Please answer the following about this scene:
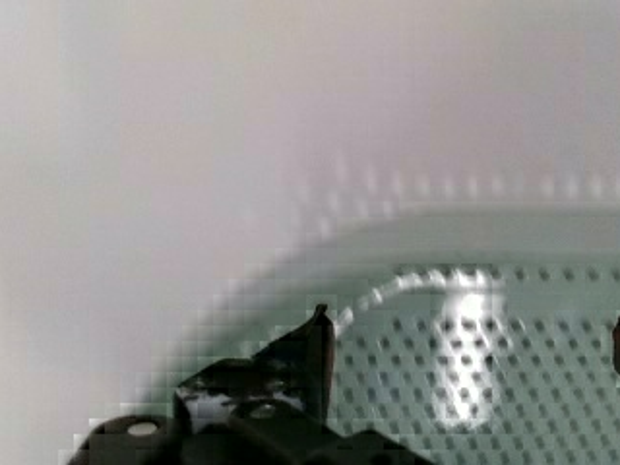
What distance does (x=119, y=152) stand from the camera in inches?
8.25

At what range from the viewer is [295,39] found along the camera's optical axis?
0.669ft

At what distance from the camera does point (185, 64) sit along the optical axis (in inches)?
8.17

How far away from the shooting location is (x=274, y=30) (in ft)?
0.671

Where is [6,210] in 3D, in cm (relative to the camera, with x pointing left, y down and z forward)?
(10.3, -0.8, 21.3)

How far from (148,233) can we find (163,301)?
24 millimetres

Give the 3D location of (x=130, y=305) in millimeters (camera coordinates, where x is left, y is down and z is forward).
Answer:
(61, 25, 209)

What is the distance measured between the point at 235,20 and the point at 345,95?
0.150 ft

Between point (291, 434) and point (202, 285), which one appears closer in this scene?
point (291, 434)

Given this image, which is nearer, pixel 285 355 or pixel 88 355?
pixel 285 355

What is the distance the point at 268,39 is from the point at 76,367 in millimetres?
129

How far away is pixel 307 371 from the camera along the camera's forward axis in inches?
4.74

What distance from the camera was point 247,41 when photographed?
8.09 inches

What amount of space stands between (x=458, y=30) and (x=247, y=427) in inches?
6.07

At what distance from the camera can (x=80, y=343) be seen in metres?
0.210

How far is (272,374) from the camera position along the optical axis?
0.391ft

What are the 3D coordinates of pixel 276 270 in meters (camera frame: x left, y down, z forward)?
(0.012, 0.013, 0.207)

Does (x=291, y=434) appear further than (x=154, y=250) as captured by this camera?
No

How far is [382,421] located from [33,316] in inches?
4.91

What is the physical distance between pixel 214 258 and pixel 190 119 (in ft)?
0.158

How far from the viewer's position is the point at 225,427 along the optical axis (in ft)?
0.342
